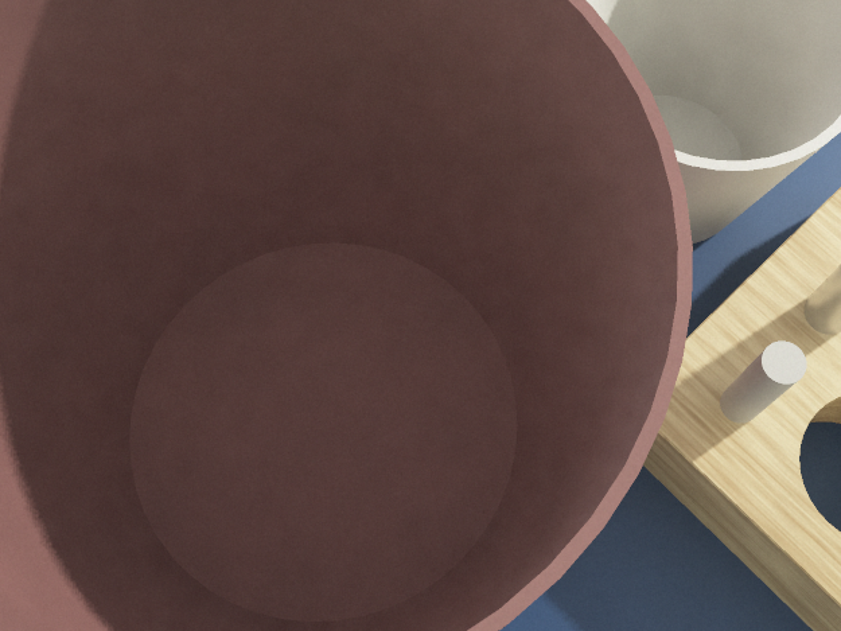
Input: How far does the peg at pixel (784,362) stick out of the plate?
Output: 4.2 cm
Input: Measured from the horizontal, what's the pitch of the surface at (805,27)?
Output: 80 degrees
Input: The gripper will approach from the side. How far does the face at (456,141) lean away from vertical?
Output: 8 degrees
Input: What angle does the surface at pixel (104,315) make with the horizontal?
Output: 75 degrees
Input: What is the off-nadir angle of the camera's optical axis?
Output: 19 degrees
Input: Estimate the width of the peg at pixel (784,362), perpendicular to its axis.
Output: 1.1 cm
